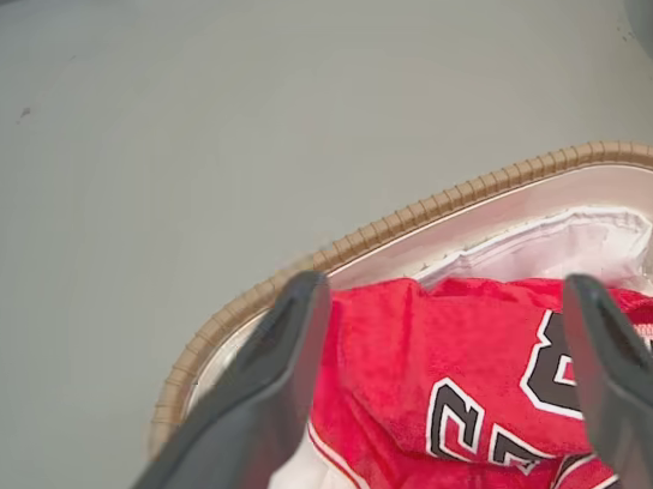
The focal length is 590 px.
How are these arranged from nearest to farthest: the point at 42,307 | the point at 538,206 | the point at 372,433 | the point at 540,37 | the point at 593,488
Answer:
the point at 593,488 → the point at 372,433 → the point at 538,206 → the point at 42,307 → the point at 540,37

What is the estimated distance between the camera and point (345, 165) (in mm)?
464

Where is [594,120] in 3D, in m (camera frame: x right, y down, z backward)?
(0.222, -0.105, -0.458)

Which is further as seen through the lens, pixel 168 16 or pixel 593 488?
pixel 168 16

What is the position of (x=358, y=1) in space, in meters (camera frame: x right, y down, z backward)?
(0.031, -0.223, -0.542)

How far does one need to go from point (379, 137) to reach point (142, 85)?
205mm

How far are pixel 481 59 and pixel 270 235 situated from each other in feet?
0.785

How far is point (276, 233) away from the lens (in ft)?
1.460

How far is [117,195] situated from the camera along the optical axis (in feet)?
1.558

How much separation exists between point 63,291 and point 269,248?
0.146 m

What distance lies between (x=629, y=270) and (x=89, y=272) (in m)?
0.365

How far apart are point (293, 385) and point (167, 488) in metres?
0.023

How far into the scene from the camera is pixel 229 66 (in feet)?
1.711

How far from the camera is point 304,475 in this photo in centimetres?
29.7

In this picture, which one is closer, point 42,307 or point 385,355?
point 385,355

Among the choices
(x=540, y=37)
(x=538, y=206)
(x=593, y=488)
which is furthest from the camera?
(x=540, y=37)

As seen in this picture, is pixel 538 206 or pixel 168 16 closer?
pixel 538 206

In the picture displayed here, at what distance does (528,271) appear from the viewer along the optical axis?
329 millimetres

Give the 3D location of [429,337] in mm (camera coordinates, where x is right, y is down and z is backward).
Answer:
(44, 40, -247)

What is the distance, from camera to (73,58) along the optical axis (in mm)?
543

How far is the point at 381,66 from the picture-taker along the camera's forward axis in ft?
1.656

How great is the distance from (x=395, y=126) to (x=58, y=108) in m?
0.276

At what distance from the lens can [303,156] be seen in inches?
18.61
